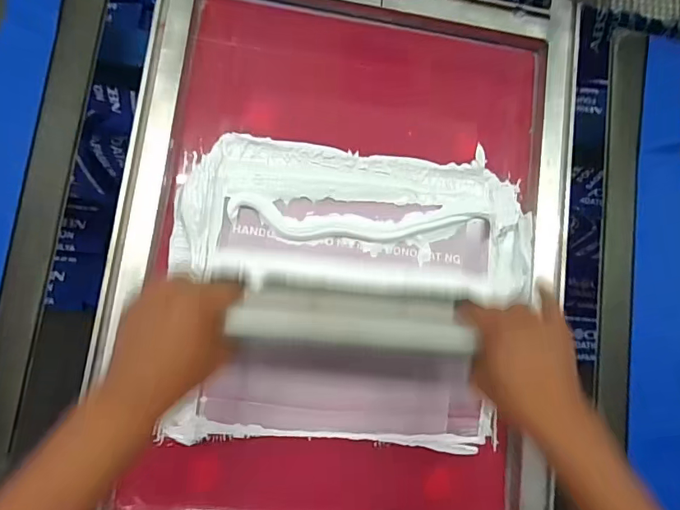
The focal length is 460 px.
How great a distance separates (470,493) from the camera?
509mm

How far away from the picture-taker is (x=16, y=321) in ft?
1.561

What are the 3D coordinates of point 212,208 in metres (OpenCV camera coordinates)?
(-0.135, -0.050, 0.500)

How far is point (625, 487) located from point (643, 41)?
52.9cm

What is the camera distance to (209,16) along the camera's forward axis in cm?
52.8

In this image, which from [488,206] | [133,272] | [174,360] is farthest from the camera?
[488,206]

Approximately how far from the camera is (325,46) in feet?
1.743

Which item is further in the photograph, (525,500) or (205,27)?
(205,27)

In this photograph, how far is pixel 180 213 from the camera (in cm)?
49.4

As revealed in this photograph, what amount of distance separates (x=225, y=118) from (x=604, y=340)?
498 mm

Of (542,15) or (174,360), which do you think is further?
(542,15)

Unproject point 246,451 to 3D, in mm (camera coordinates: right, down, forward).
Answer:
(-106, 224, 536)

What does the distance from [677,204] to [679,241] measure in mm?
47

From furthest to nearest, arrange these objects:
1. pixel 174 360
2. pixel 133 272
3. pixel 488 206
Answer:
pixel 488 206
pixel 133 272
pixel 174 360

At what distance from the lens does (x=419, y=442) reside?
0.496m

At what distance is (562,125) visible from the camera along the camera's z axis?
0.520 m

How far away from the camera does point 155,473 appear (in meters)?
0.494

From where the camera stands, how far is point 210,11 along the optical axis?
529 mm

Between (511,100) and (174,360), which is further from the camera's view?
(511,100)

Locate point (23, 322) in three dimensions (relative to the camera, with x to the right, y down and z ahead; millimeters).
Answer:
(-315, 67, 478)

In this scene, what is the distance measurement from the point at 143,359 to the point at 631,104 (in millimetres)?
597

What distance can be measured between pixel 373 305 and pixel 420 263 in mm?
79

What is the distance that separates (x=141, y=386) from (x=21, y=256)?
256 mm
